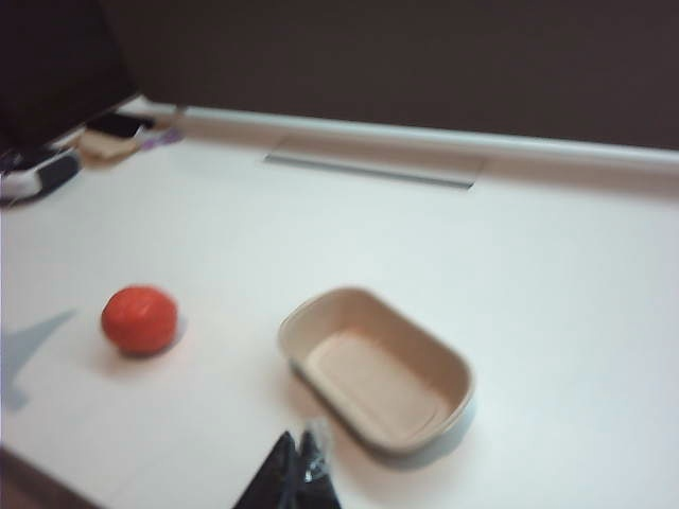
1. Tell me the distance from the camera to the surface at (x=595, y=448).
392 millimeters
2. So how much further back is the surface at (x=467, y=31) than the surface at (x=608, y=310), then?
184 millimeters
3. Determine whether the surface at (x=250, y=343) is located at a distance greater than 900 millimeters from the camera. Answer yes or no.
no
